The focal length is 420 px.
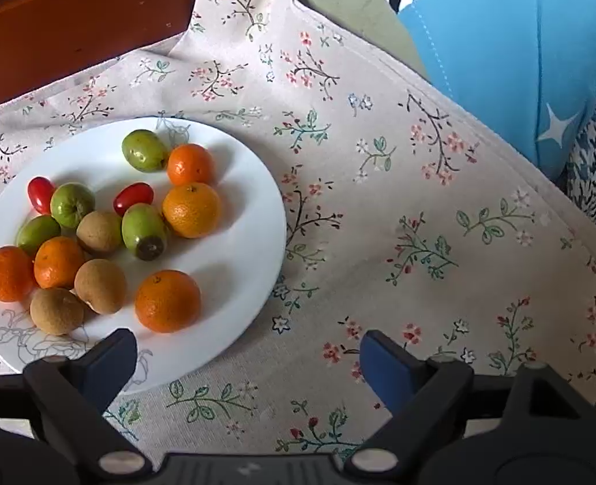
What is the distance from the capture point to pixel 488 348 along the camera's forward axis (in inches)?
8.75

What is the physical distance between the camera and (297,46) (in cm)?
28.6

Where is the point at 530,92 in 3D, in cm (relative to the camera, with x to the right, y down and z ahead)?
(11.1, -6.8, 17.2)

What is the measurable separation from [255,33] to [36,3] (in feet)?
0.634

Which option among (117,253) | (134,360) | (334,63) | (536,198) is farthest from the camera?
(334,63)

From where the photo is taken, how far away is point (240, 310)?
0.219 metres

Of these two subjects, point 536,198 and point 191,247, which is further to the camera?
point 191,247

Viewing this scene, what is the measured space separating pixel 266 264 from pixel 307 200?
0.215 ft

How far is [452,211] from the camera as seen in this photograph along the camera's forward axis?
0.748ft

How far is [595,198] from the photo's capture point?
0.340 meters

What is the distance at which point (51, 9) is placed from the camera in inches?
10.95

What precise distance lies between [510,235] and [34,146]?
342 mm

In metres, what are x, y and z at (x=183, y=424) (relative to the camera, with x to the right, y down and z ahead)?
(-0.055, 0.090, 0.194)

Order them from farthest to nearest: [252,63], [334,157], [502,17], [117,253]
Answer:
[252,63], [334,157], [117,253], [502,17]

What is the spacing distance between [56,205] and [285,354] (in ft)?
0.536

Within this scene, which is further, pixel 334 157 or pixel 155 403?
pixel 334 157

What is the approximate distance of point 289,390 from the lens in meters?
0.208

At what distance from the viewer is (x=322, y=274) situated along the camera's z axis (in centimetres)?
24.2

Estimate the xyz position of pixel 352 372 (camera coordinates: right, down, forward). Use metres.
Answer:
(0.029, 0.067, 0.215)

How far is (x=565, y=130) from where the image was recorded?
18.3 cm

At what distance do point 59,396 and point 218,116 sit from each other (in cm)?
27.7

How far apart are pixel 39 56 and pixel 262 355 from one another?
319 mm
